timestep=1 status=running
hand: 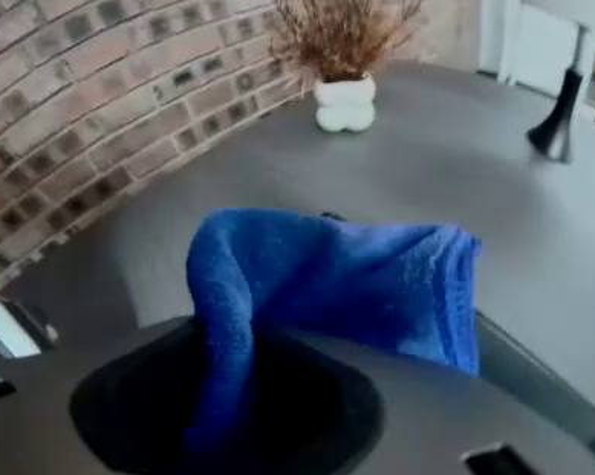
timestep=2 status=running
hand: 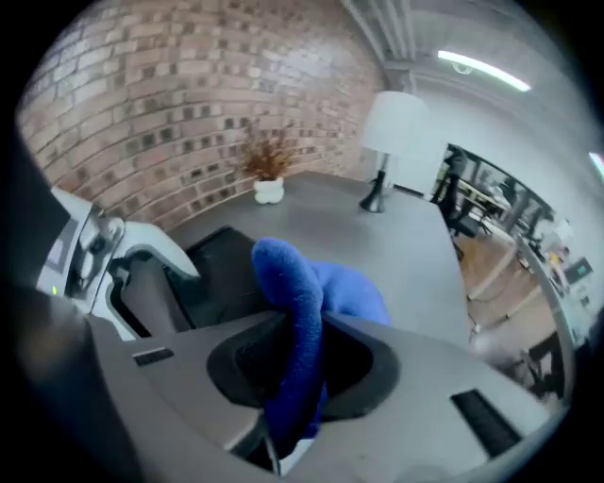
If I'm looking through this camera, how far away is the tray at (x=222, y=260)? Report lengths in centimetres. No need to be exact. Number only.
20
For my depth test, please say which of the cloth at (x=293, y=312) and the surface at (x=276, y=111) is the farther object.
surface at (x=276, y=111)
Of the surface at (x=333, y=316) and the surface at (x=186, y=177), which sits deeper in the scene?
surface at (x=186, y=177)
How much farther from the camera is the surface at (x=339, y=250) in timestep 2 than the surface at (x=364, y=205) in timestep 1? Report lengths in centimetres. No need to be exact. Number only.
5
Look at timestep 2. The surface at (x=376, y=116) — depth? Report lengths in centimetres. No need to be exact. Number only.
29
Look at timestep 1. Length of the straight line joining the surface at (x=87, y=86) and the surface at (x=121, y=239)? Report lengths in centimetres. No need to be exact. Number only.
30
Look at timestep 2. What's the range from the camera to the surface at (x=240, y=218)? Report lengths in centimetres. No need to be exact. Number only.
43
